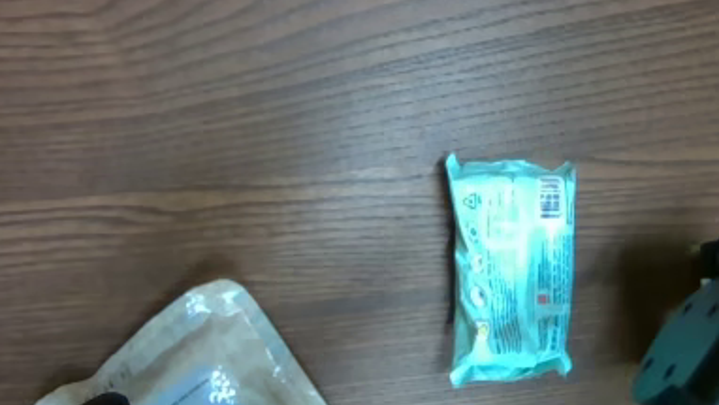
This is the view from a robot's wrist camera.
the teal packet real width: 6.8 cm.
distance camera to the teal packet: 34.8 cm.
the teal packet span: 12.6 cm.
